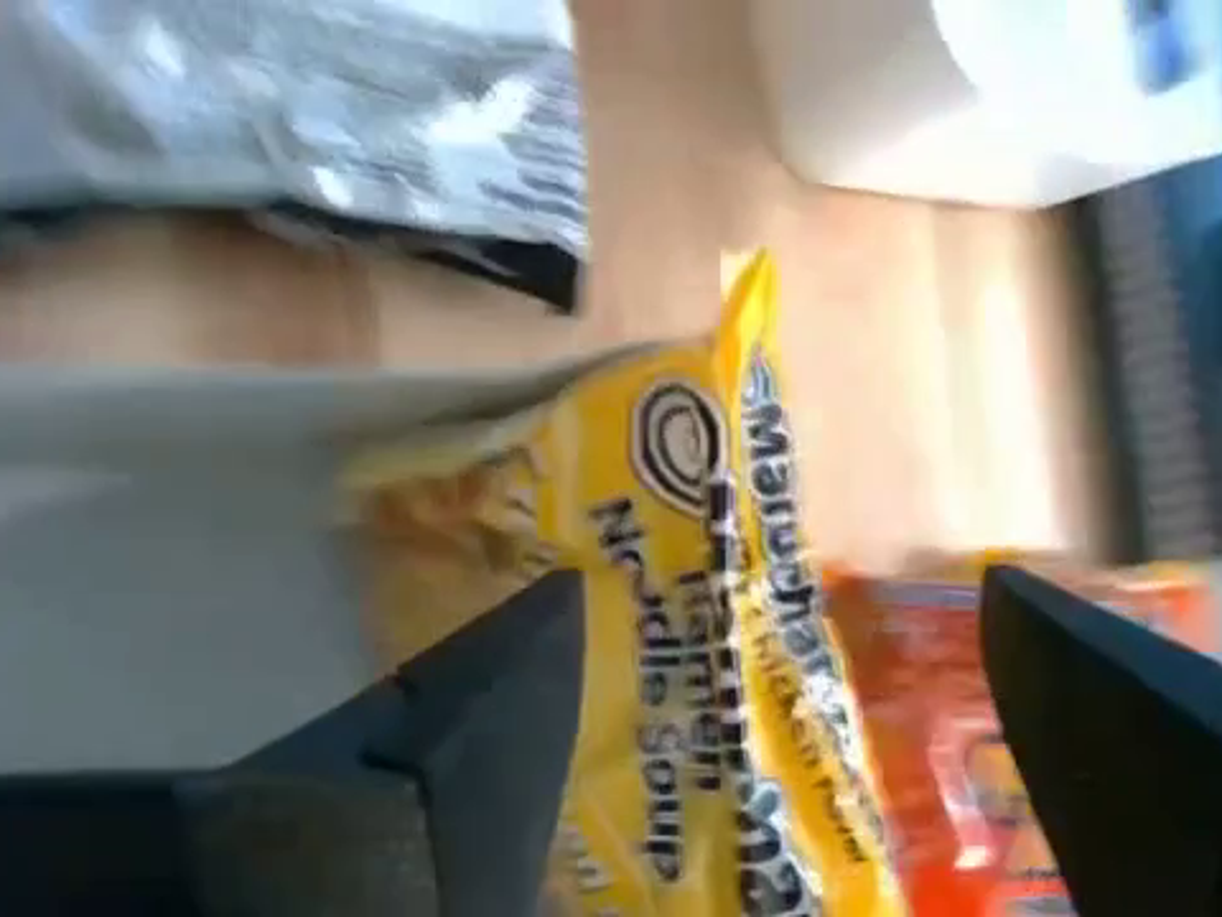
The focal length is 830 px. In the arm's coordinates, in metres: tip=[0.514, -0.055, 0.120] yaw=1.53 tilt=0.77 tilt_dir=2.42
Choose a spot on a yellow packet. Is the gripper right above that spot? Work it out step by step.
Yellow packet: pixel (630, 485)
Where the gripper would land: (659, 608)
Error right in the image ≈ -0.005 m
Error up in the image ≈ 0.022 m
Image right, in the arm's axes = (cos(yaw), sin(yaw)) = (cos(1.53), sin(1.53)) = (0.041, 0.999)
Image up, in the arm's axes = (-sin(yaw), cos(yaw)) = (-0.999, 0.041)
Move = error right · image right + error up · image up = -0.005 · (0.041, 0.999) + 0.022 · (-0.999, 0.041) = (-0.022, -0.004) m
Goal = tip + move = (0.514, -0.055) + (-0.022, -0.004) = (0.492, -0.059) m
Distance to move = √((-0.022)² + (-0.004)²) = 0.022 m
Lined up (within 0.02 m)? 0.022 ≥ 0.02, so no
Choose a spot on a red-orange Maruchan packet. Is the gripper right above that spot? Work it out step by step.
Red-orange Maruchan packet: pixel (973, 862)
Where the gripper would land: (659, 608)
Error right in the image ≈ 0.128 m
Error up in the image ≈ -0.068 m
Image right, in the arm's axes = (cos(yaw), sin(yaw)) = (cos(1.53), sin(1.53)) = (0.041, 0.999)
Image up, in the arm's axes = (-sin(yaw), cos(yaw)) = (-0.999, 0.041)
Move = error right · image right + error up · image up = 0.128 · (0.041, 0.999) + (-0.068) · (-0.999, 0.041) = (0.073, 0.125) m
Goal = tip + move = (0.514, -0.055) + (0.073, 0.125) = (0.587, 0.070) m
Distance to move = √(0.073² + 0.125²) = 0.145 m
Lined up (within 0.02 m)? 0.145 ≥ 0.02, so no
